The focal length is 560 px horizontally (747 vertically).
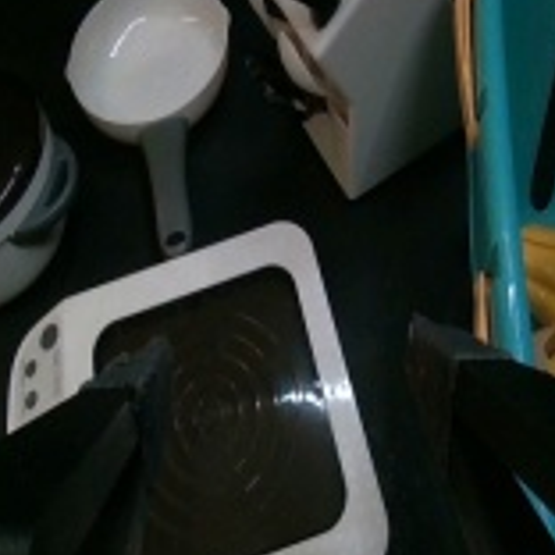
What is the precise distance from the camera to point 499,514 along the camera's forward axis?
0.114 metres

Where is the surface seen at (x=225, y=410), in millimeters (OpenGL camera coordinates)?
(-25, -48, -270)

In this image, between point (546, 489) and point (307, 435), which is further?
point (307, 435)

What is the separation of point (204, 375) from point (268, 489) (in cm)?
5.5

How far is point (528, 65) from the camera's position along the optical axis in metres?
0.261

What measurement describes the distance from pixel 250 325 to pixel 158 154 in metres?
0.105

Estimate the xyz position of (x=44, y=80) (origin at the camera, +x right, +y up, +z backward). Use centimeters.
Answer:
(-17.0, 10.8, -40.4)

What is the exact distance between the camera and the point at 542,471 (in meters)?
0.089

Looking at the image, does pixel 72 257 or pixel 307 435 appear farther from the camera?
pixel 72 257

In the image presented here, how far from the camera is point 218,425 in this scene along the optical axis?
0.266 m

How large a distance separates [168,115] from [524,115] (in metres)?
0.203

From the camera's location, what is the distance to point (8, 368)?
1.001 ft

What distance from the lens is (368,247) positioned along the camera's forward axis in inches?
12.40

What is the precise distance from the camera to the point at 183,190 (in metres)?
0.326

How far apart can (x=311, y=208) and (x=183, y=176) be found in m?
0.077

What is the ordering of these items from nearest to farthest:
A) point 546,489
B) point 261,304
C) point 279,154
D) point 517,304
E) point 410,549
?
point 546,489 → point 517,304 → point 410,549 → point 261,304 → point 279,154

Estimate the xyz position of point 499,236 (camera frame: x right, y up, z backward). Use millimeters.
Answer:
(69, 9, -174)

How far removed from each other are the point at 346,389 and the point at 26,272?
0.606ft

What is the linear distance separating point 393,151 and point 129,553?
24.5 centimetres

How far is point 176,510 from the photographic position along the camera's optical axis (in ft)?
0.823

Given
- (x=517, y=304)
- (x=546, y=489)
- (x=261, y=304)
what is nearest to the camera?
(x=546, y=489)

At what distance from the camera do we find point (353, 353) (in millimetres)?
287
